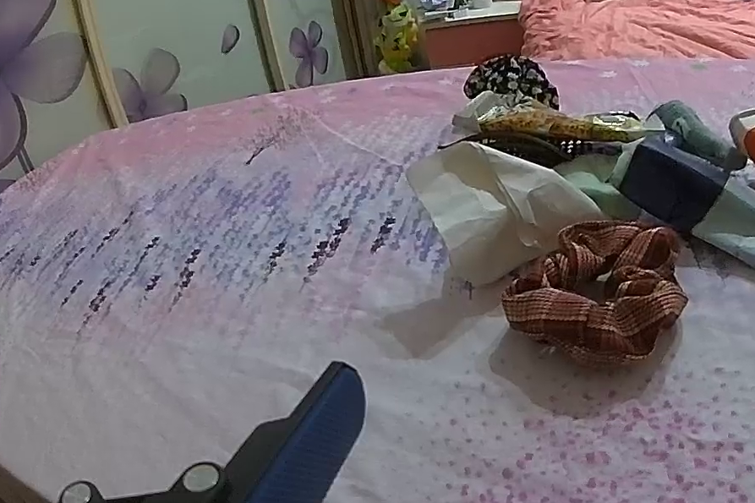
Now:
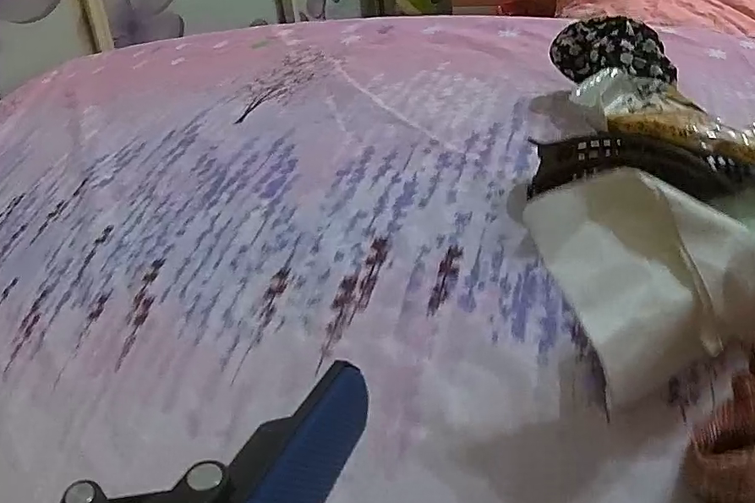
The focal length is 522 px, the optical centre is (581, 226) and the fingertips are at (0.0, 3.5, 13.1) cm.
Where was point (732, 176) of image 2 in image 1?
[564, 147]
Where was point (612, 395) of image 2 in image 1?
[471, 282]
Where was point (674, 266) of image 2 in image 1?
[494, 192]
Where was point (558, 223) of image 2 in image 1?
[425, 176]
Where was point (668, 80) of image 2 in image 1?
[545, 96]
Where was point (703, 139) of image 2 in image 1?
[541, 126]
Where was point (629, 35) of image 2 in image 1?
[514, 68]
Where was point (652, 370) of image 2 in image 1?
[483, 254]
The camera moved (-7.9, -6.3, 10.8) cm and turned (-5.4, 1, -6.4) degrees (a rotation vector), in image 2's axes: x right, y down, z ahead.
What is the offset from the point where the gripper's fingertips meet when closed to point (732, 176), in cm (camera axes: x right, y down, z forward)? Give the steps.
Match in image 1: (564, 147)
Lens distortion: small
Corrected for the turn = (564, 147) rotated by (5.4, -1, 6.4) degrees = (566, 94)
Parallax in x = 566 - 732 = -166 px
Pixels from centre = 566 - 581 = -15 px
Depth = (focal length * move right - pixels from centre * move ahead) / parallax = (522 * (-7.9) - (-15) * 10.8) / (-166) = (-4123.8 - (-162)) / (-166) = -3961.8 / (-166) = 23.9 cm
Right of the camera ~ 7.1 cm
Down from the camera ~ -2.4 cm
From the fingertips = (right, down, depth) - fingertips = (7.1, -2.4, 23.9) - (0.0, 3.5, 13.1) = (7.1, -5.9, 10.8) cm
Would closing now pinch that exact spot? no
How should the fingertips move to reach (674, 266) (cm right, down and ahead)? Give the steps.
Match in image 1: (494, 192)
Lens distortion: small
Corrected for the turn = (494, 192) rotated by (5.4, -1, 6.4) degrees = (491, 132)
Parallax in x = 491 - 674 = -183 px
Pixels from centre = 491 - 581 = -90 px
Depth = (focal length * move right - pixels from centre * move ahead) / parallax = (522 * (-7.9) - (-90) * 10.8) / (-183) = (-4123.8 - (-972)) / (-183) = -3151.8 / (-183) = 17.2 cm
Right of the camera = (x - centre x) * depth / focal length = (674 - 581) * 17.2 / 522 = 3.1 cm
Down from the camera = (y - centre y) * depth / focal length = (266 - 226) * 17.2 / 522 = 1.3 cm
From the fingertips = (right, down, depth) - fingertips = (3.1, 1.3, 17.2) - (0.0, 3.5, 13.1) = (3.1, -2.2, 4.1) cm
Would closing now pinch that exact spot? no
